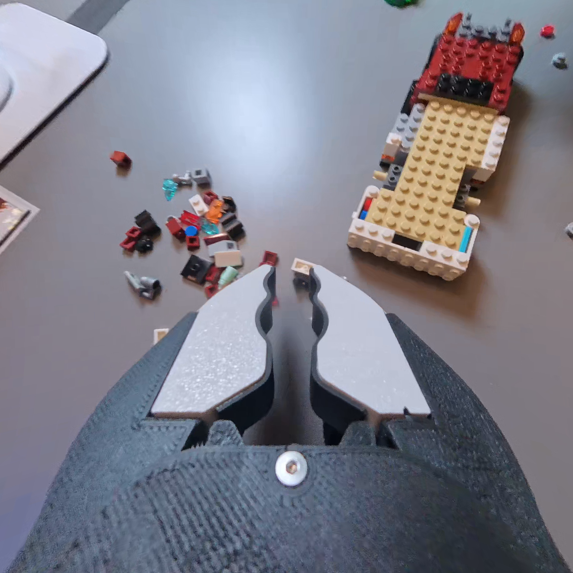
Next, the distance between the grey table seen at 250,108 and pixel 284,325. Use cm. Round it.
17 cm

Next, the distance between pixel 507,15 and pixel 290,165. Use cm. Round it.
22 cm

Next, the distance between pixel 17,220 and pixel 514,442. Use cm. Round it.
35 cm

